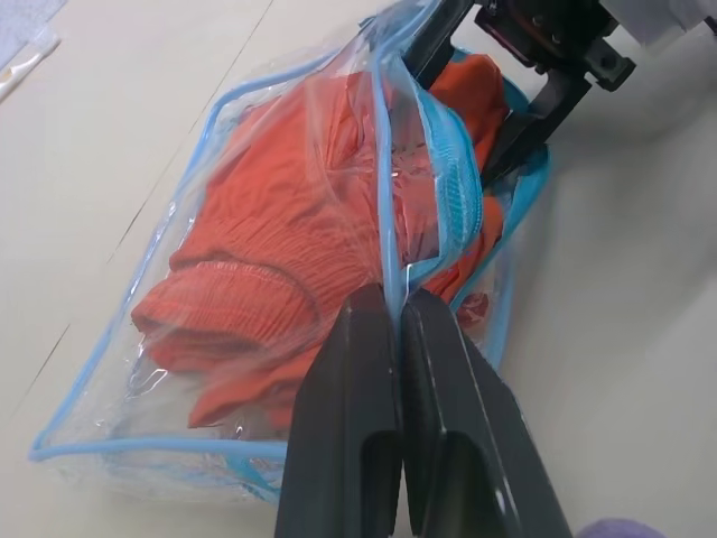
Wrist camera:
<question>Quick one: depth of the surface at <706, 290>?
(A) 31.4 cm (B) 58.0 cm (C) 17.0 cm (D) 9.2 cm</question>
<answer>C</answer>
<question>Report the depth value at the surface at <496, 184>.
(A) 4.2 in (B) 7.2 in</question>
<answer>B</answer>
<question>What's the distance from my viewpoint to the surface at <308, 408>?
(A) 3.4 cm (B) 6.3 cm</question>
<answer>B</answer>
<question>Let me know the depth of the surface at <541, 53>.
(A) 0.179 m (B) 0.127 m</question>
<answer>A</answer>
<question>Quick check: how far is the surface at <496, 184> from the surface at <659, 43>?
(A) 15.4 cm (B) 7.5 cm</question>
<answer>B</answer>
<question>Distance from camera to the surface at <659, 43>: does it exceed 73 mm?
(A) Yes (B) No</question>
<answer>A</answer>
